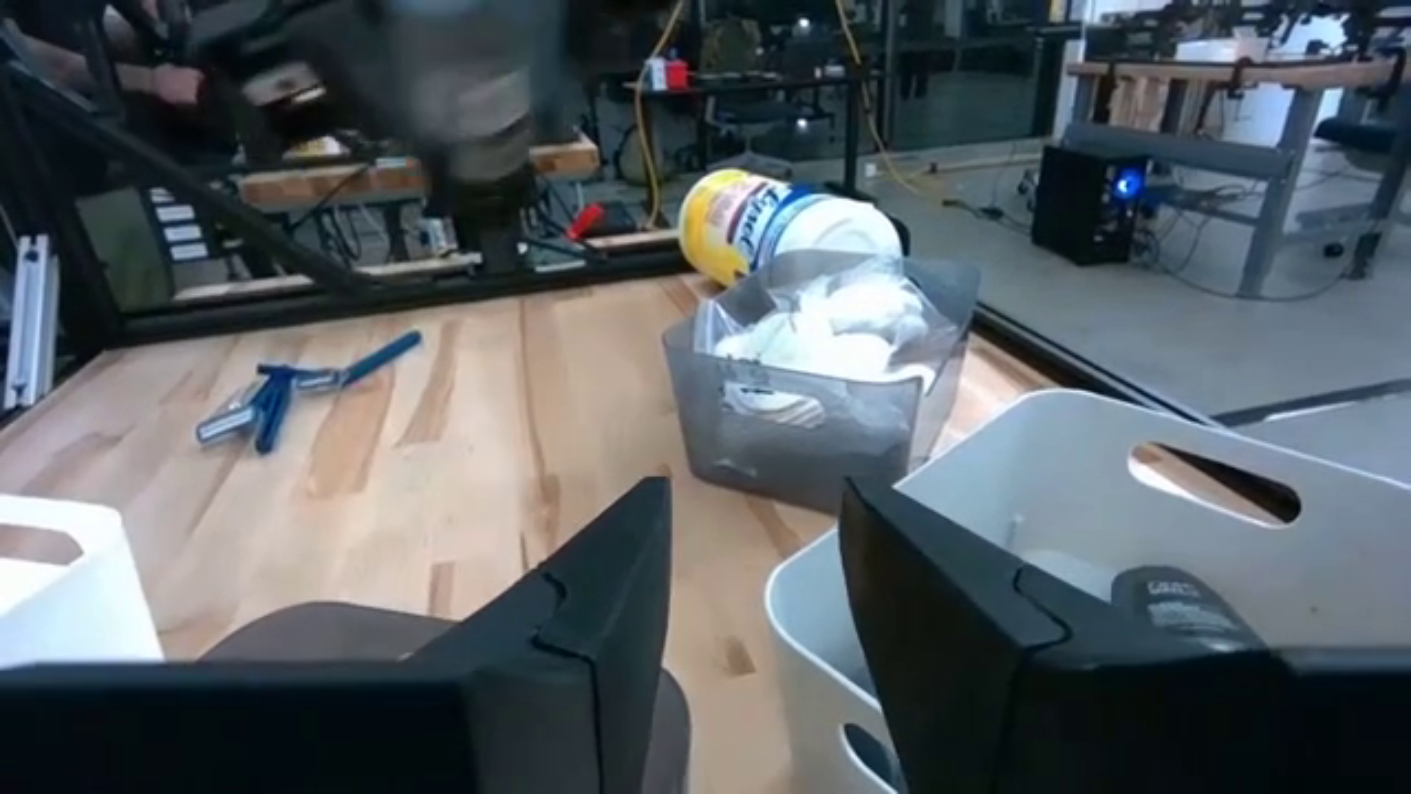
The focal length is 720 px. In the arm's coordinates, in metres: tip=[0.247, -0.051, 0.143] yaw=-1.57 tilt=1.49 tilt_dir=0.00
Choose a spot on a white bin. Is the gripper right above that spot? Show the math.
White bin: pixel (1037, 484)
Going straight down, the gripper lands: below the image
Error right in the image: about 0.129 m
Error up in the image: about 0.181 m
Image right, in the arm's axes = (cos(yaw), sin(yaw)) = (cos(-1.57), sin(-1.57)) = (0.001, -1.000)
Image up, in the arm's axes = (-sin(yaw), cos(yaw)) = (1.000, 0.001)
Move = error right * image right + error up * image up = 0.129 * (0.001, -1.000) + 0.181 * (1.000, 0.001) = (0.181, -0.129) m
Target = tip + move = (0.247, -0.051) + (0.181, -0.129) = (0.428, -0.180) m
Distance to move = sqrt(0.181^2 + (-0.129)^2) = 0.222 m
Lined up (within 0.02 m)? 0.222 >= 0.02, so no
